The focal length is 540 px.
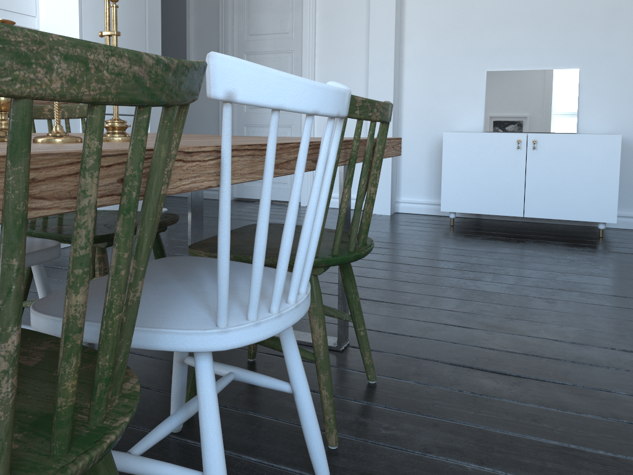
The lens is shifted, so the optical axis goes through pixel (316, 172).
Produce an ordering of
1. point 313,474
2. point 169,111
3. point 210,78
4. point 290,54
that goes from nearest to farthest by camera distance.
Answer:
point 169,111 → point 210,78 → point 313,474 → point 290,54

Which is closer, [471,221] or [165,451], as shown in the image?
[165,451]

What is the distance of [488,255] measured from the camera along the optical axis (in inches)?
129

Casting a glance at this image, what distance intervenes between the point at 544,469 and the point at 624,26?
12.7 ft

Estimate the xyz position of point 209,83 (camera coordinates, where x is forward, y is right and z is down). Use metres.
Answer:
(0.72, -0.14, -0.12)

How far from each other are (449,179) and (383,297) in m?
1.95

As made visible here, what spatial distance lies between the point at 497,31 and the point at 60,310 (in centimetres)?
430

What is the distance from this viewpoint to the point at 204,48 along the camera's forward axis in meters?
5.56

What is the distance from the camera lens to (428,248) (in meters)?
3.44

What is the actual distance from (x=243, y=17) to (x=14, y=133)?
17.3 ft

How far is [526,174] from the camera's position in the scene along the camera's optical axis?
3949 millimetres

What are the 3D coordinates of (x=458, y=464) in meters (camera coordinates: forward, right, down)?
(1.22, 0.32, 0.65)

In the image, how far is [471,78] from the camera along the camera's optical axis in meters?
4.59

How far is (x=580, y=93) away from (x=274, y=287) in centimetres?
410

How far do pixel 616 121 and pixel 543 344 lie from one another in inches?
115

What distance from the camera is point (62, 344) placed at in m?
0.48

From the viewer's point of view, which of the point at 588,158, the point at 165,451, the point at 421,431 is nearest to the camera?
the point at 165,451

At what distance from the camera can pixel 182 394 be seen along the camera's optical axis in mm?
1299

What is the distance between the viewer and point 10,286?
0.41 metres

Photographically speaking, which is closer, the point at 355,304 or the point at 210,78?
the point at 210,78

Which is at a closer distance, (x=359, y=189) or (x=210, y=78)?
(x=210, y=78)

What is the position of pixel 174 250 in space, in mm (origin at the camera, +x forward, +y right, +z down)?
(3269, -856, 470)

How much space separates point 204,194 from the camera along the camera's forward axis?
565 centimetres
